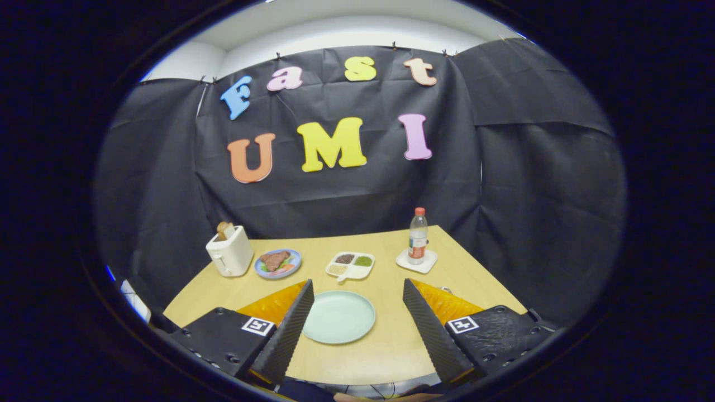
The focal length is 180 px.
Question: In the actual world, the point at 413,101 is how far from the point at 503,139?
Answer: 0.595 meters

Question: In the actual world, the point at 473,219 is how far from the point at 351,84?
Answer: 1.244 meters

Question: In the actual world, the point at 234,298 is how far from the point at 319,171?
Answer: 0.807 meters

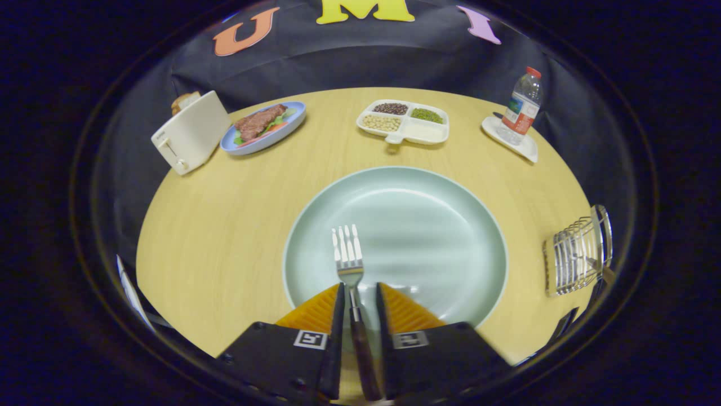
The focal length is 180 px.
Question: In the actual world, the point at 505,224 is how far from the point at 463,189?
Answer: 0.079 meters

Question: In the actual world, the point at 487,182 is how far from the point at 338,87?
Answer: 0.657 meters

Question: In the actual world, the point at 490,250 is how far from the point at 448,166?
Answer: 0.143 meters

